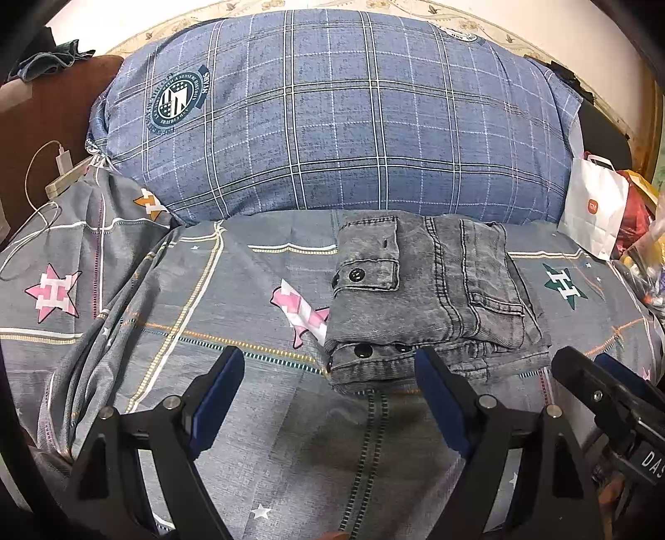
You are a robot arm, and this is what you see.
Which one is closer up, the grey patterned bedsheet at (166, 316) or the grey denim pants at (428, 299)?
The grey denim pants.

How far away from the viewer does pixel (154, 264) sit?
344 mm.

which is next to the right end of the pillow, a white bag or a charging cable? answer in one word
bag

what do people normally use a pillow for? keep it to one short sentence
it's for resting your head on when you sleep.

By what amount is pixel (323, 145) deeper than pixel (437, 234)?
138 mm.

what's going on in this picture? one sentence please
black gripper fingers with blue pads reach toward a folded grey denim garment on a bed, with a blue plaid pillow behind it and some bags off to the right.

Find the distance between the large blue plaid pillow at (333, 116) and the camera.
385 mm.

